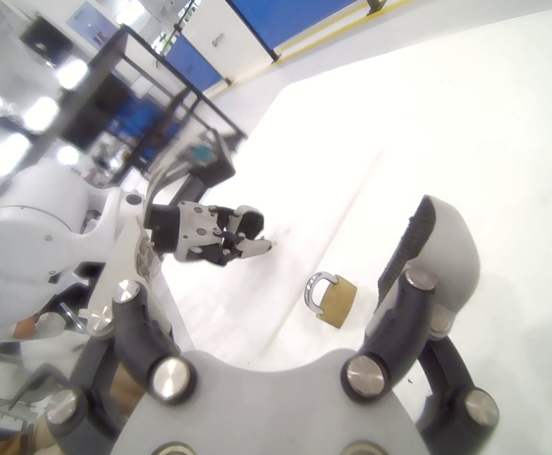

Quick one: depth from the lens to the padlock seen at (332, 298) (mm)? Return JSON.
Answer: {"answer_mm": 250}
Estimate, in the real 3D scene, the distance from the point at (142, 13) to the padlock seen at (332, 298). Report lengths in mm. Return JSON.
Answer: {"answer_mm": 5107}
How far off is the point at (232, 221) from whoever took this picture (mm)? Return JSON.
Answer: {"answer_mm": 349}
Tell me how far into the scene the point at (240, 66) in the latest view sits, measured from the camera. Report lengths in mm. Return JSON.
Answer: {"answer_mm": 3073}
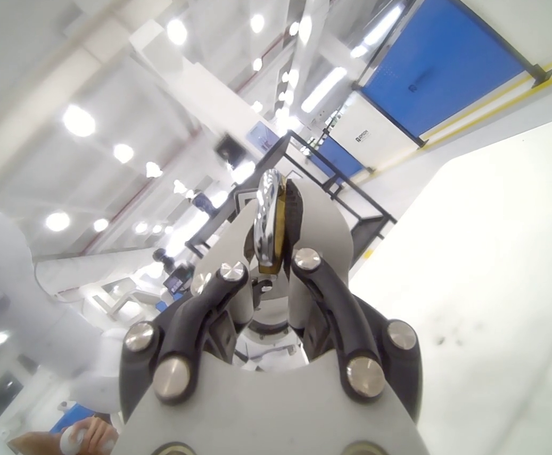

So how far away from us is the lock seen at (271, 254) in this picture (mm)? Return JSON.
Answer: {"answer_mm": 111}
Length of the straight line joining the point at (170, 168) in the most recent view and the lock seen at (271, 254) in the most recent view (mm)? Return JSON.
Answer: {"answer_mm": 5341}
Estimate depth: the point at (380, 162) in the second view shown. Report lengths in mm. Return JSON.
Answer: {"answer_mm": 3419}
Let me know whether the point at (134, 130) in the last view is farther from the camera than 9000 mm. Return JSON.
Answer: {"answer": false}
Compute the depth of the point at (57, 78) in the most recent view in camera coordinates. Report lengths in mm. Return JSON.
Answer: {"answer_mm": 2093}
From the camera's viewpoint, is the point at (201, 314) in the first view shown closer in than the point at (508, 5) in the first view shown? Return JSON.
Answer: {"answer": true}
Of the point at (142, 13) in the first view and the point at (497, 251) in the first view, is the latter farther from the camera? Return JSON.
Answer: {"answer": false}
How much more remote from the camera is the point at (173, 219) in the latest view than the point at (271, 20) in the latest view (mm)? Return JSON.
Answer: {"answer_mm": 2208}
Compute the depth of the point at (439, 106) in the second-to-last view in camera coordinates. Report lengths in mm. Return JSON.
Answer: {"answer_mm": 285}
